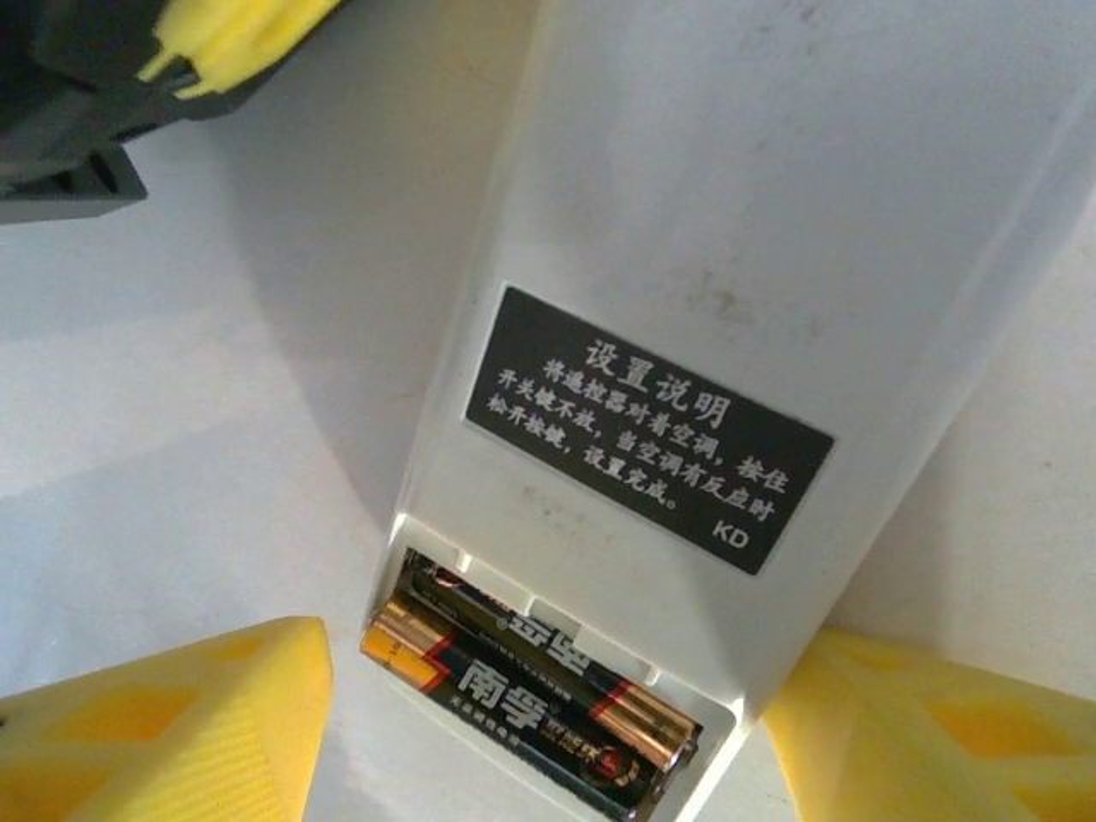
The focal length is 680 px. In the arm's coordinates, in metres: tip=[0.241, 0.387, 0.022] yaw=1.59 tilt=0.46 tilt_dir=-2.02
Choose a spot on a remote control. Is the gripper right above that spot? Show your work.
Remote control: pixel (685, 257)
Where the gripper would land: (554, 651)
Error right in the image ≈ 0.018 m
Error up in the image ≈ 0.054 m
Image right, in the arm's axes = (cos(yaw), sin(yaw)) = (cos(1.59), sin(1.59)) = (-0.019, 1.000)
Image up, in the arm's axes = (-sin(yaw), cos(yaw)) = (-1.000, -0.019)
Move = error right × image right + error up × image up = 0.018 × (-0.019, 1.000) + 0.054 × (-1.000, -0.019) = (-0.054, 0.017) m
New position = tip + move = (0.241, 0.387) + (-0.054, 0.017) = (0.187, 0.404) m
Distance to move = √((-0.054)² + 0.017²) = 0.057 m
Lined up (within 0.02 m)? 0.057 ≥ 0.02, so no
